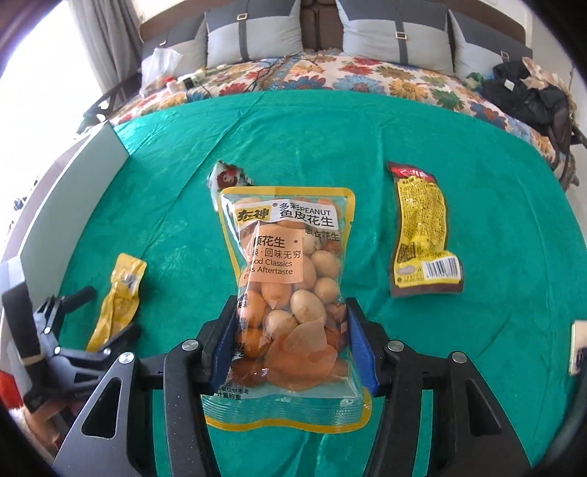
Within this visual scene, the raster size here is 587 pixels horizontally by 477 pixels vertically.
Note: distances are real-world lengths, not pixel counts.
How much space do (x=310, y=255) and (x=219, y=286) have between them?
109 millimetres

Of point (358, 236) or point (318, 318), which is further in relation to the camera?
point (358, 236)

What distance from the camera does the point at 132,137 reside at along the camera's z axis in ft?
1.362

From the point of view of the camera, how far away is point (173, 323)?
172 millimetres

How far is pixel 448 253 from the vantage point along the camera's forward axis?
153 mm

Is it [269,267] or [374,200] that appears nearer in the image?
[269,267]

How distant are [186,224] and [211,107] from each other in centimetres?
31.9

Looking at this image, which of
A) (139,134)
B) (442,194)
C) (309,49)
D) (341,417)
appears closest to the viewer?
(341,417)

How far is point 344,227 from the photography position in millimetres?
128

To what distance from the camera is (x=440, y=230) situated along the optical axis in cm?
17.2

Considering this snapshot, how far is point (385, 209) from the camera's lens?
0.203 meters

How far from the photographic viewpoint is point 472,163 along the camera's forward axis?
22.5 centimetres

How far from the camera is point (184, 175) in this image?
277 mm

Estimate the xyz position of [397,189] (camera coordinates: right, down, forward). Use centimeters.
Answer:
(11.2, -5.6, 21.4)

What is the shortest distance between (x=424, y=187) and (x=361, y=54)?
97.2 cm

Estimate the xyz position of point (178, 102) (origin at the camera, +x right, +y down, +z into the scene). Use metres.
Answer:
(-0.461, -0.579, 0.716)

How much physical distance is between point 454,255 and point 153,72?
5.238ft
